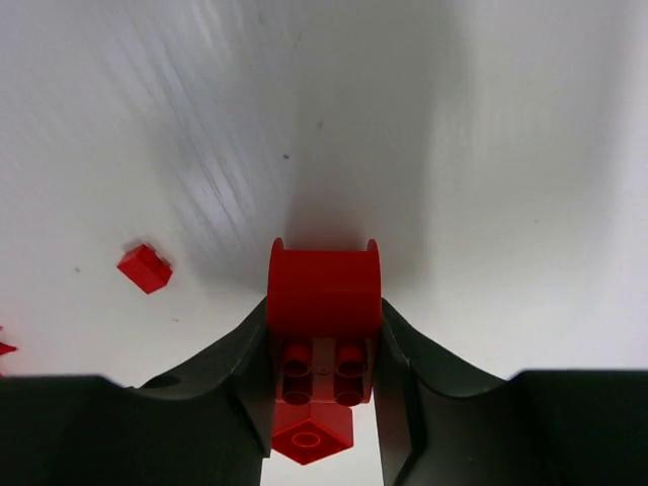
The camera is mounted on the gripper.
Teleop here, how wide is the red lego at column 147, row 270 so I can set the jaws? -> 1.7 cm
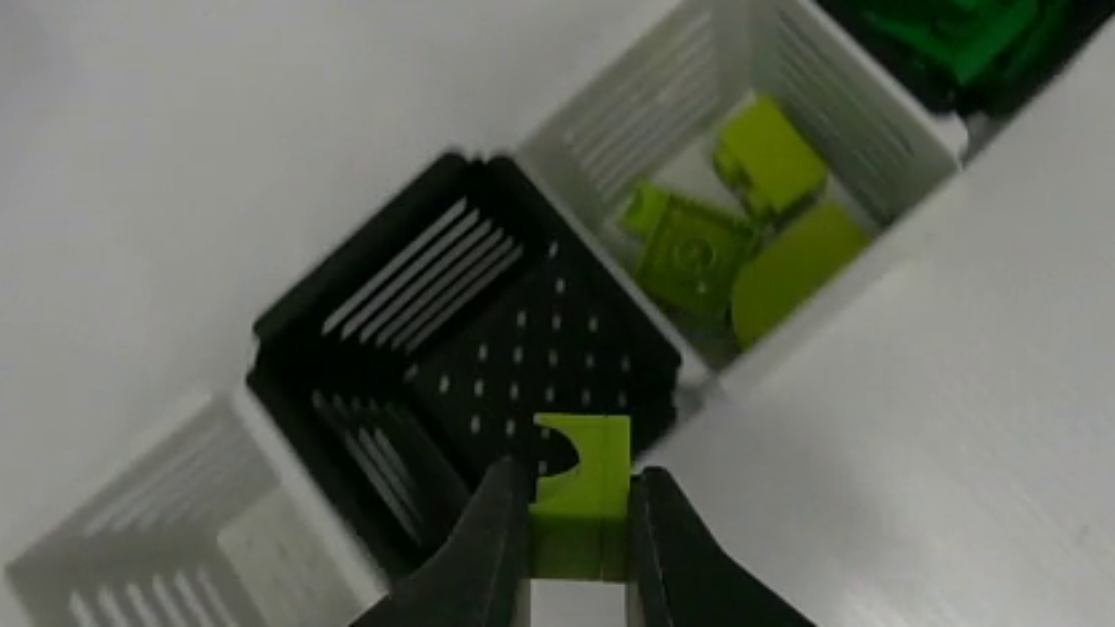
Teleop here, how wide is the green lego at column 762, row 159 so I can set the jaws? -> 2.7 cm
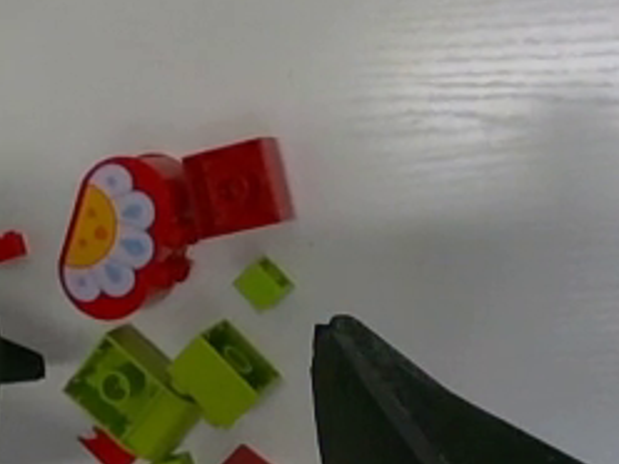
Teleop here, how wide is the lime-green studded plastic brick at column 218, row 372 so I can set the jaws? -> 3.1 cm
